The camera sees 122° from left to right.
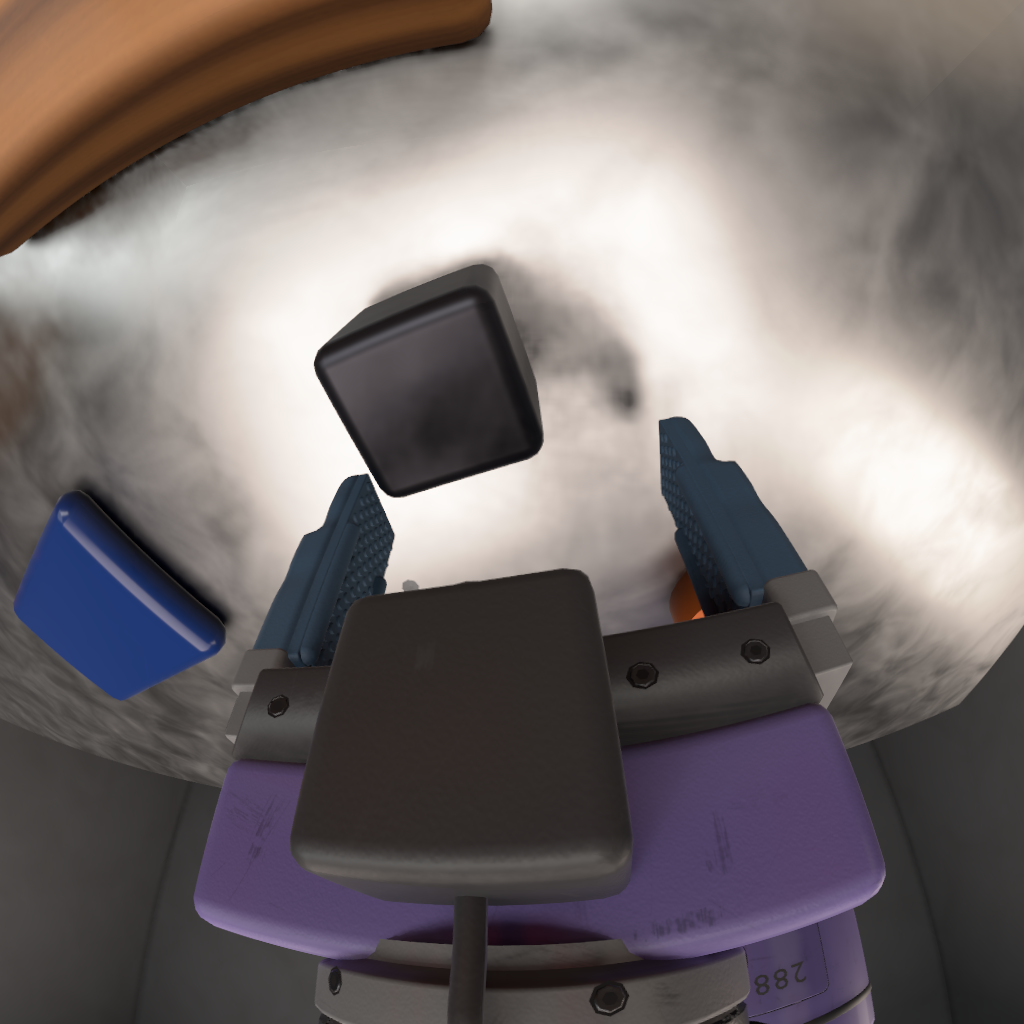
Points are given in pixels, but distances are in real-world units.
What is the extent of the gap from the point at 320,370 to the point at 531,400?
5.5 cm

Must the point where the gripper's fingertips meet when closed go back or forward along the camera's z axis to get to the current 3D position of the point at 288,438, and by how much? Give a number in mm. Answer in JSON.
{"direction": "forward", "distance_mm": 19}

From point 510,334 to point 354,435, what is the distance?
0.159ft

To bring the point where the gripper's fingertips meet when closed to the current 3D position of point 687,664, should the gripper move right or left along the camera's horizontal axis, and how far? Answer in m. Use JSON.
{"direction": "right", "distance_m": 0.024}

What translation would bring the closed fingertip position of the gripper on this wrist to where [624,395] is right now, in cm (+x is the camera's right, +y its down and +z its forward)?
(3.9, -3.2, 1.0)

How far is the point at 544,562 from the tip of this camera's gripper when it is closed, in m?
0.069

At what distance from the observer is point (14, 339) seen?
0.133 meters

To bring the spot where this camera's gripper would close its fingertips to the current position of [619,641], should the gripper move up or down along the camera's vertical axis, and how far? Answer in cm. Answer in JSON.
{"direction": "down", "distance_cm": 3.0}

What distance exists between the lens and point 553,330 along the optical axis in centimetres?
15.4

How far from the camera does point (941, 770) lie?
1.448 meters

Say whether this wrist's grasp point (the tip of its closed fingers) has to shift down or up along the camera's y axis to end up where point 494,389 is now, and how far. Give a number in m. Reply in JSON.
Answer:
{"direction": "up", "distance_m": 0.019}

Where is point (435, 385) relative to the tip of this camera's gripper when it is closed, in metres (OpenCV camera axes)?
(-0.020, -0.020, -0.044)

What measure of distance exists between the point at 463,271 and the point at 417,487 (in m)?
0.064

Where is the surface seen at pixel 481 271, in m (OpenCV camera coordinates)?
(-0.008, -0.067, 0.122)

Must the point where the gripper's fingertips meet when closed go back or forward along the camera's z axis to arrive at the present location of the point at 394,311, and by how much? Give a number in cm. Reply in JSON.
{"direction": "back", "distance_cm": 4.9}

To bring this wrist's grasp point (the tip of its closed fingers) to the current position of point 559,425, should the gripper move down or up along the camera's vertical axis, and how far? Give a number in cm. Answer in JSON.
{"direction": "up", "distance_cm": 2.2}

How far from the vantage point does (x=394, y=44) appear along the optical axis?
81 mm

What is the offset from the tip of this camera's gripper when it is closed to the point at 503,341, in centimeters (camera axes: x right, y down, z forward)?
(-0.4, -3.0, -4.8)

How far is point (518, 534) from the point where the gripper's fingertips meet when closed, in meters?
0.053

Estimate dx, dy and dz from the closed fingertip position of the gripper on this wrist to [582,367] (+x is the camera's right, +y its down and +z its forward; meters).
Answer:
(0.023, -0.040, 0.004)
